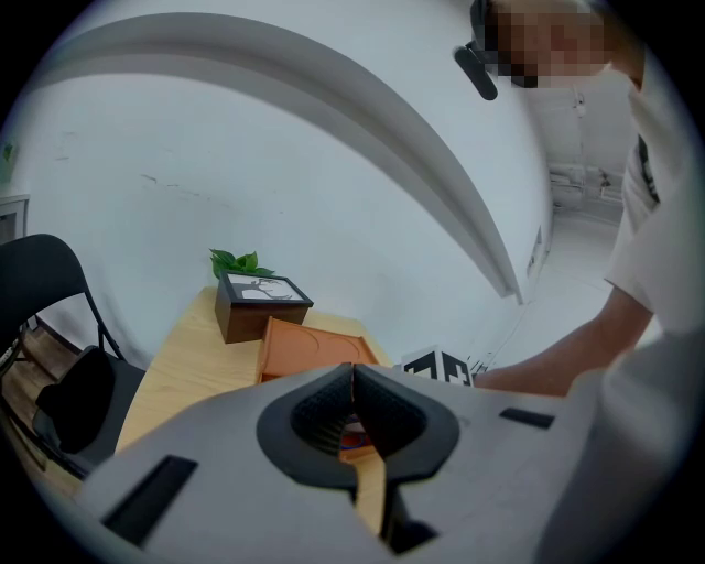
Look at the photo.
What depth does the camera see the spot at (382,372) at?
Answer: 9.5 centimeters
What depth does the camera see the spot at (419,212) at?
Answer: 69.6 centimeters
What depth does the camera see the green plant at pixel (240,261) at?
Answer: 44.0 centimeters
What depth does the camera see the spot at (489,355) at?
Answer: 196.8 centimeters
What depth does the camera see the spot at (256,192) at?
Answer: 43.0 centimeters
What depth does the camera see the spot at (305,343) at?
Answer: 33.7 centimeters
